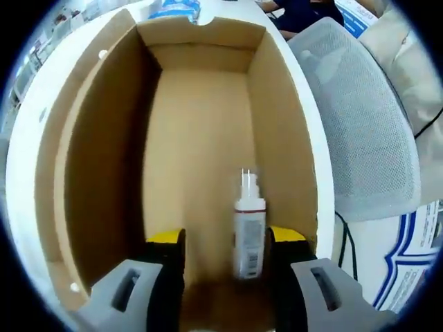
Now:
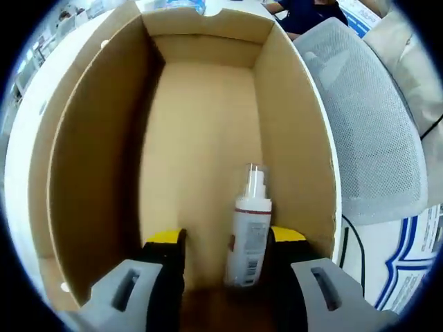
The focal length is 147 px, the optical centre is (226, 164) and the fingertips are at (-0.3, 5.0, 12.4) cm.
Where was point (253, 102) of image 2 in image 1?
[247, 105]
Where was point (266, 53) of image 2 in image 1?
[258, 59]
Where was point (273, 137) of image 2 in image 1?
[265, 140]
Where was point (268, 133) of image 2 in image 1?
[260, 135]
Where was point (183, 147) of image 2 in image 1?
[182, 151]
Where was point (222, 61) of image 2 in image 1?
[216, 67]
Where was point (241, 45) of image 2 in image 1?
[234, 51]
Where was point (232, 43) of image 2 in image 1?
[226, 50]
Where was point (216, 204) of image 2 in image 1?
[215, 204]
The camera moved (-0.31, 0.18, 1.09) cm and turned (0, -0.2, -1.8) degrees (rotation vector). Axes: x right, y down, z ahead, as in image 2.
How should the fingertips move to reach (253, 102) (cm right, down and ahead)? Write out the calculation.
In image 1: (247, 105)
Lens distortion: small
Without the rotation = (247, 105) rotated by (0, 0.2, 1.8) degrees = (249, 106)
Shift in x = 249 - 253 = -4 px, too small to triangulate
Estimated depth ~ 16.8 cm
Right of the camera ~ 3.3 cm
Down from the camera ~ -7.8 cm
From the fingertips = (right, down, depth) - fingertips = (3.3, -7.8, 16.8) - (-0.3, 5.0, 12.4) = (3.6, -12.8, 4.4) cm
Between the fingers? no
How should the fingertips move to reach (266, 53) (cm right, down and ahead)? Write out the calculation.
In image 1: (258, 59)
Lens distortion: too large to triangulate
Estimated depth ~ 13.3 cm
Right of the camera ~ 4.7 cm
Down from the camera ~ -13.3 cm
From the fingertips = (right, down, depth) - fingertips = (4.7, -13.3, 13.3) - (-0.3, 5.0, 12.4) = (5.0, -18.3, 0.9) cm
Between the fingers? no
